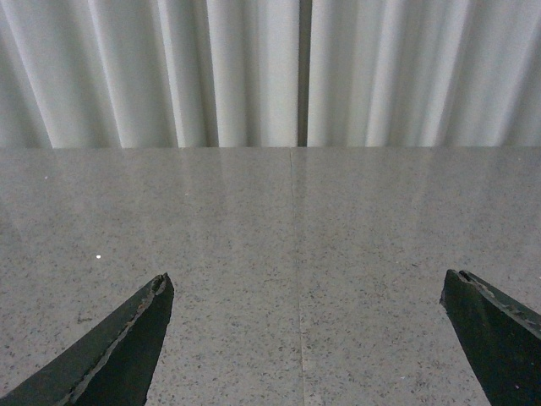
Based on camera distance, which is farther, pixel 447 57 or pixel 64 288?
pixel 447 57

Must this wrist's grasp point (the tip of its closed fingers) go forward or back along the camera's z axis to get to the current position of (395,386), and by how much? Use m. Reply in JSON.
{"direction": "forward", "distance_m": 0.135}

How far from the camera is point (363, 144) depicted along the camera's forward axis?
2.268ft

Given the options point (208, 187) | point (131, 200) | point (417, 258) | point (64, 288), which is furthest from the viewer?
point (208, 187)

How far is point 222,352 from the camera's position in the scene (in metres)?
0.260

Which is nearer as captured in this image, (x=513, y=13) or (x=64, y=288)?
(x=64, y=288)

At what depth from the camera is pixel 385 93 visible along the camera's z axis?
2.045 ft

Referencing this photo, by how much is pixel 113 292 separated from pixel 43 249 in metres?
0.128

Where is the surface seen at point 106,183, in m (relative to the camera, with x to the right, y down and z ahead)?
(-0.257, -0.036, 0.526)

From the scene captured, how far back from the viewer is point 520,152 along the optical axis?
63.1cm

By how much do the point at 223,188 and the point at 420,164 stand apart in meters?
0.343

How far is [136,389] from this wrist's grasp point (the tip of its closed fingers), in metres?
0.050

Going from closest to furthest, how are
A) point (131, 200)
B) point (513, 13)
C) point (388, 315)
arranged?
point (388, 315) < point (131, 200) < point (513, 13)

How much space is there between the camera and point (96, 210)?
0.455 m

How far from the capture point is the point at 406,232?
402 mm

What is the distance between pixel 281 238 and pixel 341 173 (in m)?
0.208

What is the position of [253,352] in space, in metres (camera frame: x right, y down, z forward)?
(-0.014, 0.113, 0.260)

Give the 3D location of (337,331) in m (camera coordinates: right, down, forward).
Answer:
(0.055, 0.103, 0.277)

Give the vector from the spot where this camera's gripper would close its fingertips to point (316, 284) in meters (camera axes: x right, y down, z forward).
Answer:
(0.036, 0.053, 0.225)

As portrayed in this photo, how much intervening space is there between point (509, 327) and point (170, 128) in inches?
28.26

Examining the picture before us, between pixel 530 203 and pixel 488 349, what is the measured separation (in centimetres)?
48.9

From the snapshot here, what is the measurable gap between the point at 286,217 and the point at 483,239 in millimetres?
233

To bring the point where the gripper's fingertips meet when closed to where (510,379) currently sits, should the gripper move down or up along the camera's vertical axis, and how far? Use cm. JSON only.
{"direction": "down", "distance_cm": 1.7}

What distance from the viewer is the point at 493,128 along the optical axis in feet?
2.172

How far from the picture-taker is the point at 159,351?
0.299ft

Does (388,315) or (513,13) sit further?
(513,13)

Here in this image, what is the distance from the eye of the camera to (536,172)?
1.806ft
